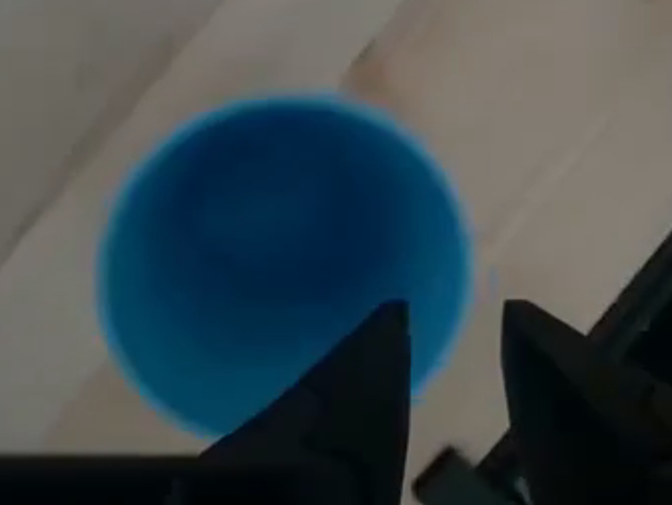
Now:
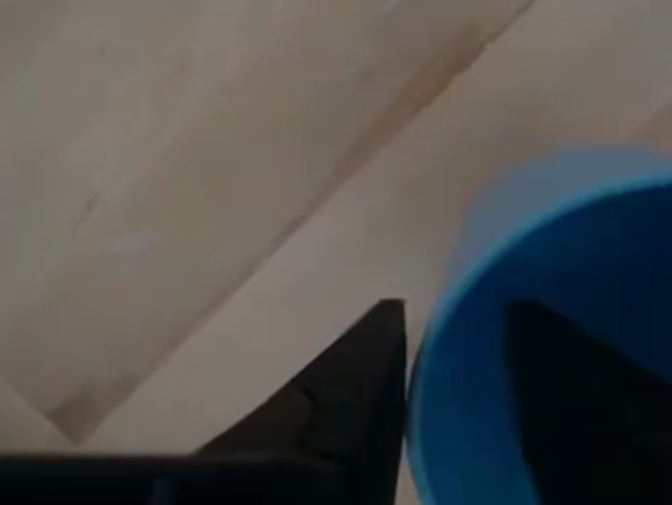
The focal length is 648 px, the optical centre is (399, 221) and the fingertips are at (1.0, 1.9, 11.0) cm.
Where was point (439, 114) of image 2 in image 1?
[153, 108]
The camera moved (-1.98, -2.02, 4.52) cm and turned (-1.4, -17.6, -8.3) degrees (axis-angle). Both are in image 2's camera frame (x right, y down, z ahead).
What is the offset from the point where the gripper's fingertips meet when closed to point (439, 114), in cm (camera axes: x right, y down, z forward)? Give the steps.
In image 1: (153, 108)
Lens distortion: small
Without the rotation = (153, 108) rotated by (1.4, 17.6, 8.3) degrees = (380, 80)
Disparity in x = 380 − 439 = -59 px
Pixels from centre = 380 − 399 = -19 px
Depth = (focal length × move right − pixels from centre × move ahead) ÷ disparity = (648 × (-1.98) − (-19) × 4.52) ÷ (-59) = (-1283.04 − (-85.88)) ÷ (-59) = -1197.16 ÷ (-59) = 20.3 cm
Right of the camera = (x − centre x) × depth ÷ focal length = (439 − 399) × 20.3 ÷ 648 = 1.3 cm
Down from the camera = (y − centre y) × depth ÷ focal length = (114 − 221) × 20.3 ÷ 648 = -3.4 cm
Offset = (right, down, depth) − fingertips = (1.3, -3.4, 20.3) − (1.0, 1.9, 11.0) = (0.3, -5.3, 9.3) cm
Would the fingertips close on that exact spot? no
